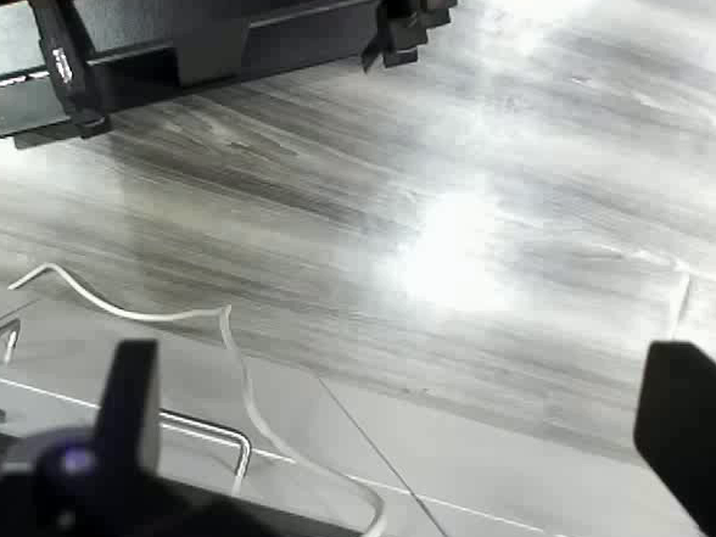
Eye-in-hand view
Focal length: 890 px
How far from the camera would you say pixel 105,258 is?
Approx. 1.19 m
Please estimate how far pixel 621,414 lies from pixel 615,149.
Approx. 0.37 m
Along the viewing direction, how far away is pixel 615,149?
Approx. 1.27 m
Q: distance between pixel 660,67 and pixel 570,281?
Approx. 0.31 m
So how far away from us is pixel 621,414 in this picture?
Approx. 1.32 m
